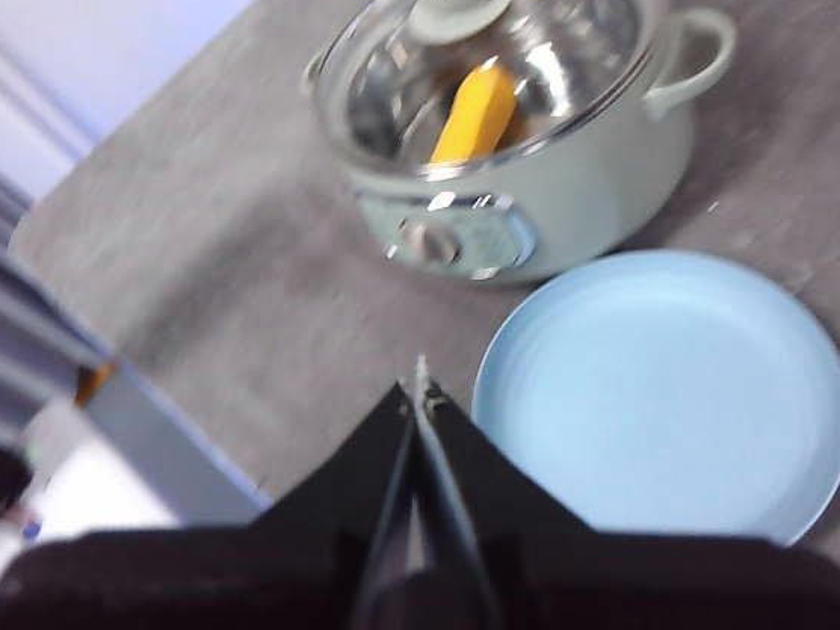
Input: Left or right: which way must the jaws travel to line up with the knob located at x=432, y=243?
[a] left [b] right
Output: [b]
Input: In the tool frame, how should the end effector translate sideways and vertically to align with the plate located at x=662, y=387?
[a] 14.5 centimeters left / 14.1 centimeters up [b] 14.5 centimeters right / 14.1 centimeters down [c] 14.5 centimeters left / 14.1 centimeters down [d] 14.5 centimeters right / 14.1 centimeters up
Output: [b]
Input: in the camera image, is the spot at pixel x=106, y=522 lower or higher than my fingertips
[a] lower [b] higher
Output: [a]
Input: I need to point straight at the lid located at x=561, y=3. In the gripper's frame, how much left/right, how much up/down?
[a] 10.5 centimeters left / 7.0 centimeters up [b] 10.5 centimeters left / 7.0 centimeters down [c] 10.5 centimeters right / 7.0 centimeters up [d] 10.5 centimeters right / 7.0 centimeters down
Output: [c]
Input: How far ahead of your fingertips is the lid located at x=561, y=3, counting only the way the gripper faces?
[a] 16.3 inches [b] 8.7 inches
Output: [a]
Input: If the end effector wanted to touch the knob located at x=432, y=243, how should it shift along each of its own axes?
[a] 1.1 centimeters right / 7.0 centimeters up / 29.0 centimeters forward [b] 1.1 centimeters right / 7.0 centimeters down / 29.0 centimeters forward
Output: [b]
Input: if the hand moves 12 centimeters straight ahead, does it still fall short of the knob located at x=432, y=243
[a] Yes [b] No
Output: [a]
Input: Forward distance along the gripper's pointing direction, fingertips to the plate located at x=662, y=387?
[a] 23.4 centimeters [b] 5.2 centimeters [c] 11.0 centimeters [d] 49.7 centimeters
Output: [a]
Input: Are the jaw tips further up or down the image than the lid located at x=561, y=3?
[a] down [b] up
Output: [a]
